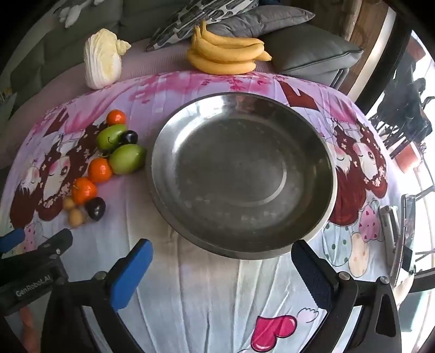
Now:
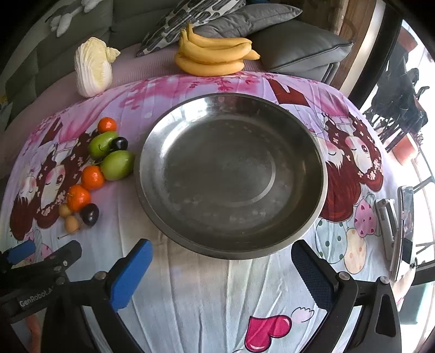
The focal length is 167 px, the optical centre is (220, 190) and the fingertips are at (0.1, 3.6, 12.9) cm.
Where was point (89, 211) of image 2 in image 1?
[95, 205]
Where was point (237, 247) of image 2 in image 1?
[248, 247]
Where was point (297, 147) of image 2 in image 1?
[308, 151]
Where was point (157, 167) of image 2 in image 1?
[168, 163]
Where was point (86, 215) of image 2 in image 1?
[92, 209]
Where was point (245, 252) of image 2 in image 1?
[255, 252]
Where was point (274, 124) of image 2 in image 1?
[286, 127]
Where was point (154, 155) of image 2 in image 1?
[166, 151]
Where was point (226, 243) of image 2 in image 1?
[237, 242]
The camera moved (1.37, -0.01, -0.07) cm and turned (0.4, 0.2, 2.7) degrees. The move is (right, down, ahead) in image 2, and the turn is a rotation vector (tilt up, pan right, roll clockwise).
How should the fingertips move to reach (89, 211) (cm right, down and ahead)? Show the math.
Same point in image 1: (95, 205)
Lens distortion: too large to triangulate
Depth by eye ≈ 16.2 cm
Right of the camera ≈ -16.5 cm
Down from the camera ≈ 2.6 cm
Offset = (right, down, depth) - fingertips = (-16.5, 2.6, 16.2) - (0.1, 3.6, 12.9) = (-16.6, -1.0, 3.3) cm
Between the fingers? no
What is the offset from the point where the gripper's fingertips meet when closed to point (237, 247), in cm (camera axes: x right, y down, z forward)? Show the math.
Same point in image 1: (248, 247)
Lens distortion: too large to triangulate
Depth by eye ≈ 15.0 cm
Right of the camera ≈ 1.6 cm
Down from the camera ≈ 5.3 cm
Offset = (right, down, depth) - fingertips = (1.6, 5.3, 15.0) - (0.1, 3.6, 12.9) = (1.5, 1.7, 2.1) cm
Between the fingers? no
